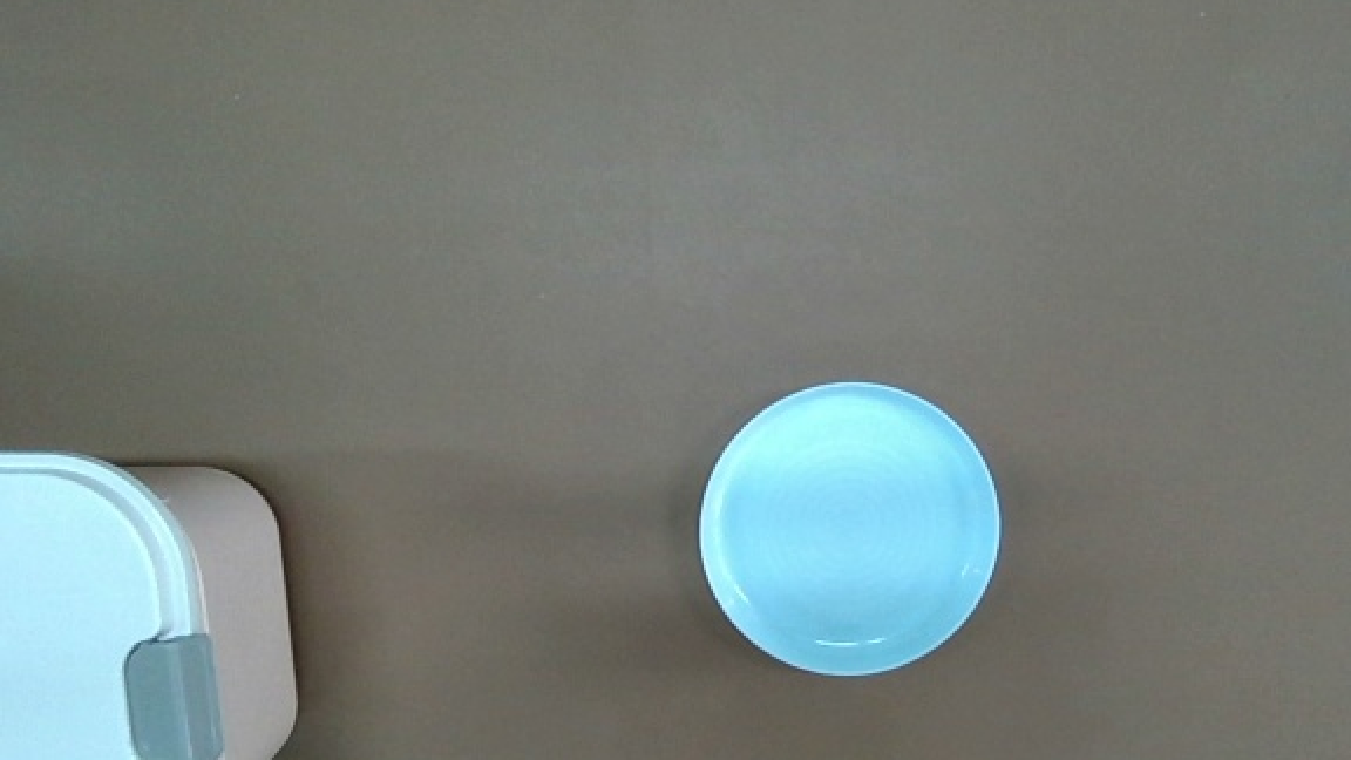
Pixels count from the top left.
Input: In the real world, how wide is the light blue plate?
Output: Just about 7.3 inches.
